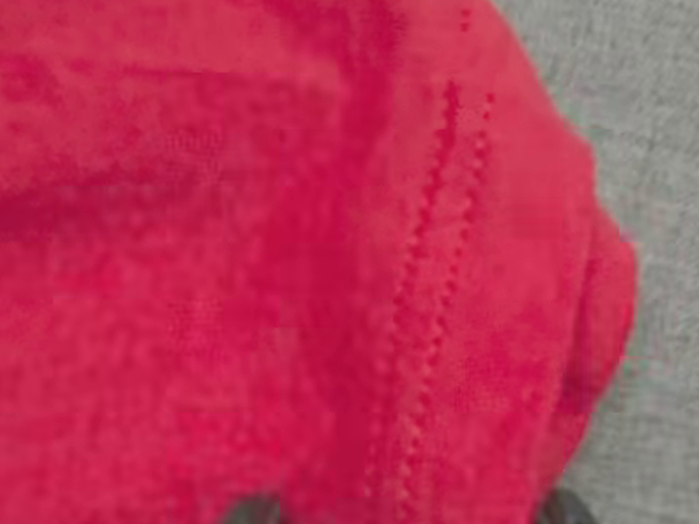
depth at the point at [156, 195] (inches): 5
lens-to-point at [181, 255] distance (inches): 5
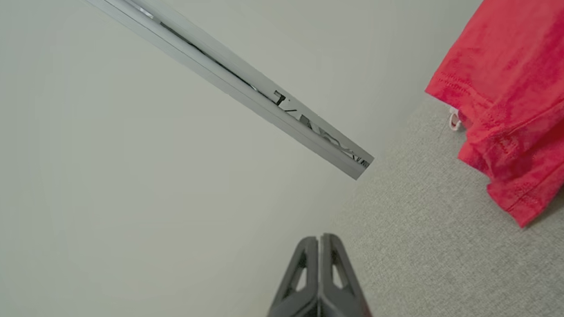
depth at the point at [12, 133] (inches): 31
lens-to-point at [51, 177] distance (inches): 33
